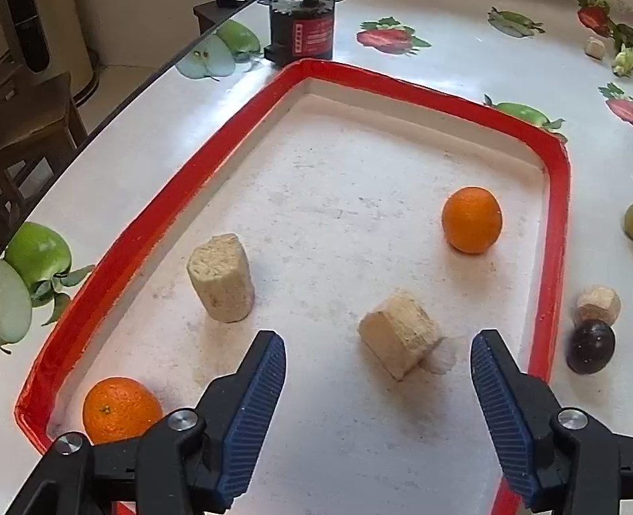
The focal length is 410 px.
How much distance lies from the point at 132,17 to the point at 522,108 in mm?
1867

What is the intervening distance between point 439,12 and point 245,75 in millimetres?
271

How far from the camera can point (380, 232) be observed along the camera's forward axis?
0.23m

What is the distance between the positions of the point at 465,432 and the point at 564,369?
65 mm

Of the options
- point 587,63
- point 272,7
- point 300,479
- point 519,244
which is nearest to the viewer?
point 300,479

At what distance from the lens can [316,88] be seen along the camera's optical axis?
299 mm

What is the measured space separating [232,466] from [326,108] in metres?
0.27

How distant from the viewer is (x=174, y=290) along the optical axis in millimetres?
208

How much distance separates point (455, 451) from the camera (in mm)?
161

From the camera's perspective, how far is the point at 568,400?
0.17 metres

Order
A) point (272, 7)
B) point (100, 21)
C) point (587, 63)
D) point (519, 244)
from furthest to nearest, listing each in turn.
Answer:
point (100, 21) → point (587, 63) → point (272, 7) → point (519, 244)

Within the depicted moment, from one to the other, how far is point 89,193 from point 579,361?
0.973ft

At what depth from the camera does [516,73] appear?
1.118 feet

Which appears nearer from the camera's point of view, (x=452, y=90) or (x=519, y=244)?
(x=519, y=244)

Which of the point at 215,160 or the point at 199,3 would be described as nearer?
the point at 215,160

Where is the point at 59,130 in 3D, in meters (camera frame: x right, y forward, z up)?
(-0.616, 0.800, 0.278)

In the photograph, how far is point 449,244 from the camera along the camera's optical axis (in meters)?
0.22

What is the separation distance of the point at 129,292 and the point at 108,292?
14 millimetres

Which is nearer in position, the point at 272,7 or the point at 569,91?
the point at 272,7

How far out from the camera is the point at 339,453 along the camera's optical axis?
163mm

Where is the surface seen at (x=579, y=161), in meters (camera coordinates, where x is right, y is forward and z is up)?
(0.203, 0.268, 0.074)

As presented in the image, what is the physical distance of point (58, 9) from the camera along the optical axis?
50.33 inches

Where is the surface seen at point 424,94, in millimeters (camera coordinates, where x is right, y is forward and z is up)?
(73, 265, 114)
